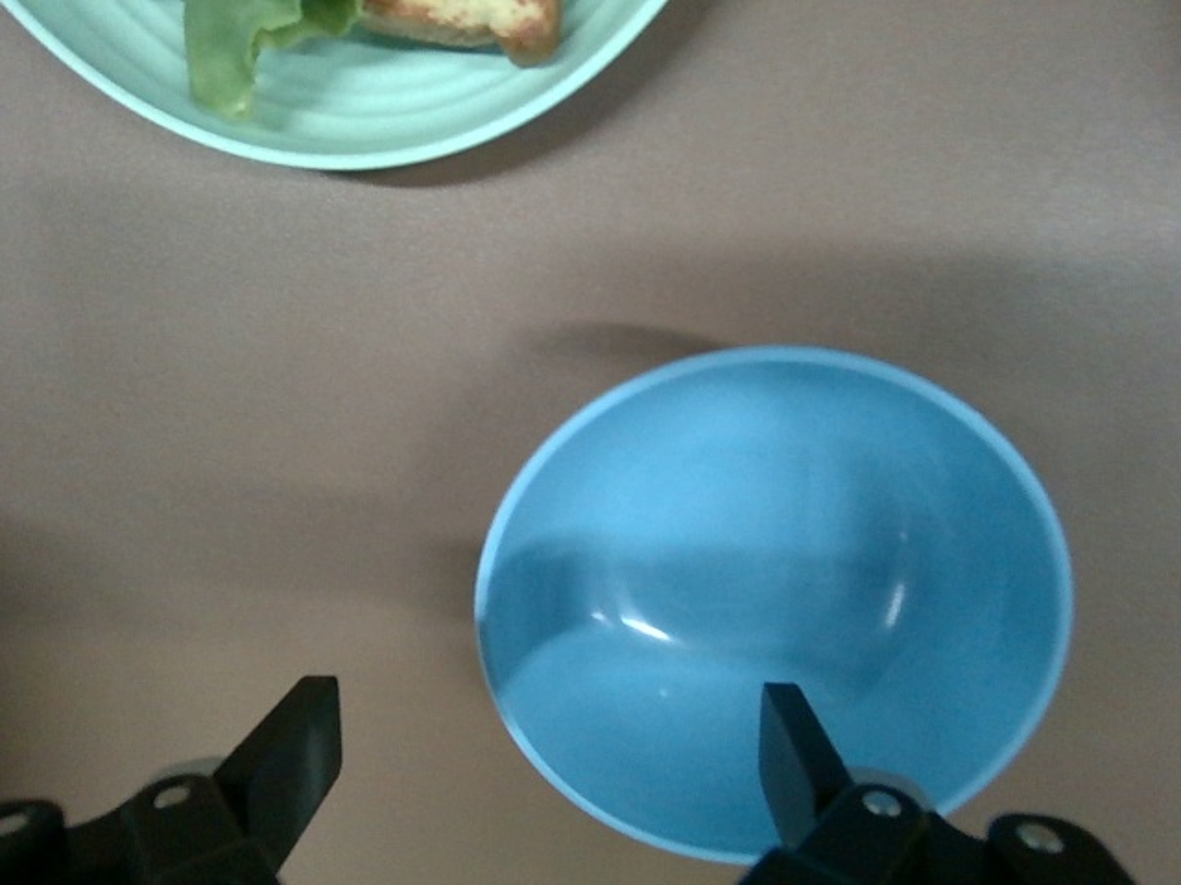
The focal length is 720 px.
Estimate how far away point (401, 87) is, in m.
0.181
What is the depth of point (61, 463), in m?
0.229
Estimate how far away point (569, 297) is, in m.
0.200
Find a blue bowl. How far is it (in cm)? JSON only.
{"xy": [775, 590], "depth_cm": 21.5}
